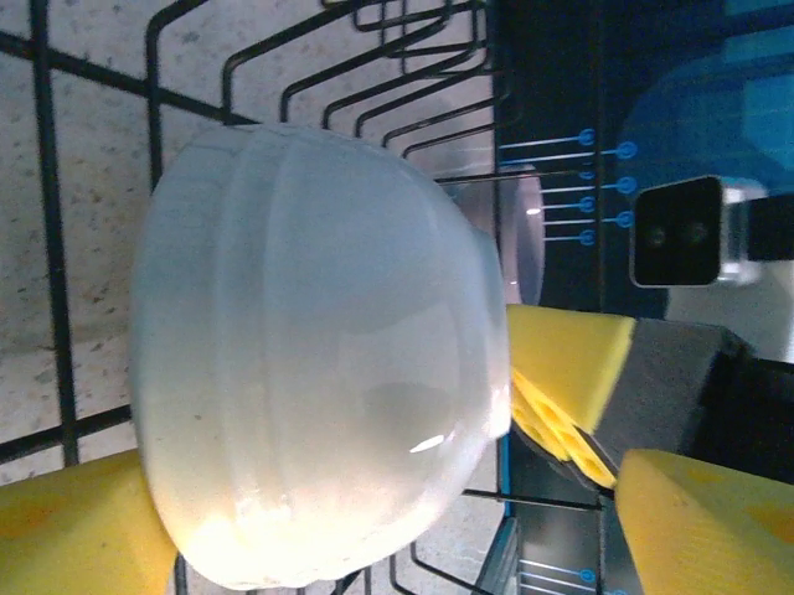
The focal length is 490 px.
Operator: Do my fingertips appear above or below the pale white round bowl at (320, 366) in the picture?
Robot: The fingertips appear below the pale white round bowl at (320, 366) in the picture.
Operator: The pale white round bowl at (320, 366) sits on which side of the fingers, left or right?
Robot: I'd say left.
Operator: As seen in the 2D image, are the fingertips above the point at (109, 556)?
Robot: Yes.
